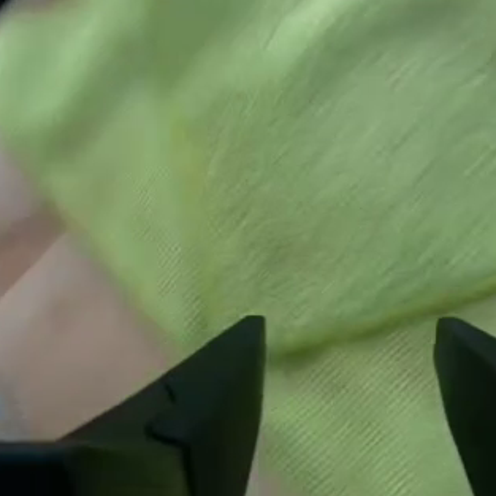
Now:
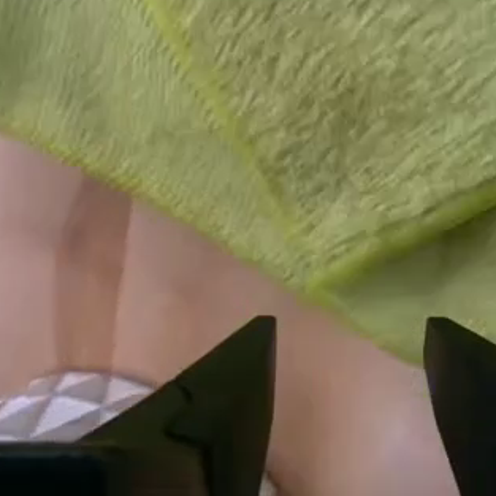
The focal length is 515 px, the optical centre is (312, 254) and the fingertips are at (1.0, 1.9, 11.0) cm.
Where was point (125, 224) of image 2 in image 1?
[47, 246]
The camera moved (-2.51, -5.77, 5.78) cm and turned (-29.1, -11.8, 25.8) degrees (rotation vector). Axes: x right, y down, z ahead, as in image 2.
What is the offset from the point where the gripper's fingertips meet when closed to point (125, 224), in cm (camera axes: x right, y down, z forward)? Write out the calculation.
In image 1: (47, 246)
Lens distortion: small
Corrected for the turn = (47, 246) rotated by (29.1, 11.8, -25.8) degrees = (116, 82)
Parallax in y = 82 - 224 = -142 px
Pixels from centre = 82 - 254 = -172 px
Depth = (focal length * move down - pixels from centre * move ahead) / parallax = (515 * (-5.77) - (-172) * 5.78) / (-142) = (-2971.55 - (-994.16)) / (-142) = -1977.39 / (-142) = 13.9 cm
Right of the camera = (x - centre x) * depth / focal length = (125 - 312) * 13.9 / 515 = -5.0 cm
Down from the camera = (y - centre y) * depth / focal length = (224 - 254) * 13.9 / 515 = -0.8 cm
Offset = (right, down, depth) - fingertips = (-5.0, -0.8, 13.9) - (1.0, 1.9, 11.0) = (-6.0, -2.7, 2.9) cm
Is that point where the fingertips would close? no
